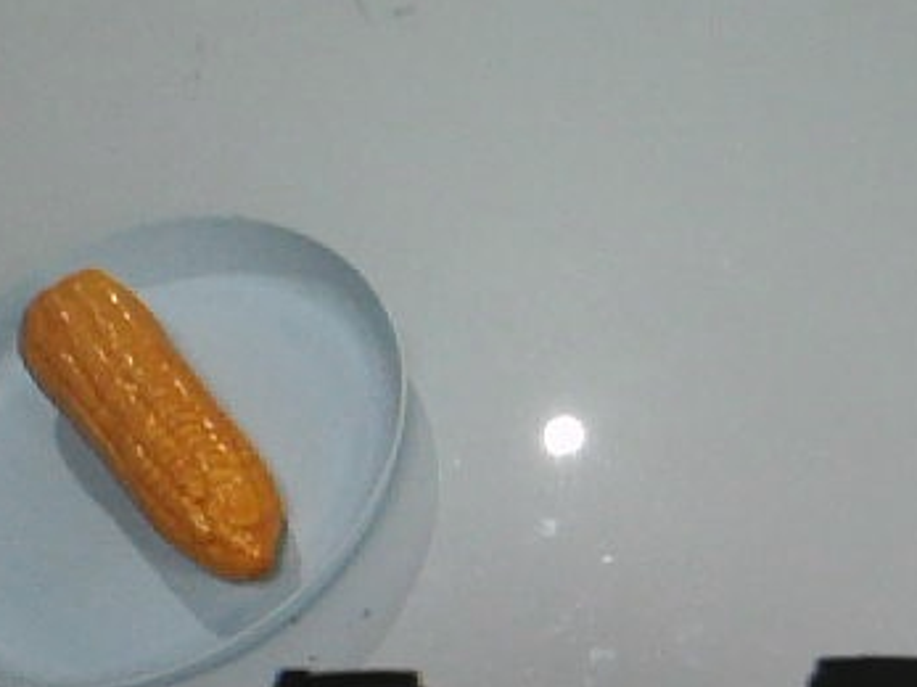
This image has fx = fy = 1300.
1. How far should the jaws open to grab the corn @ (96,347)? Report lengths in millimeters. Answer in a sentence.
Side to side, the width of the corn @ (96,347) is about 38 millimeters.
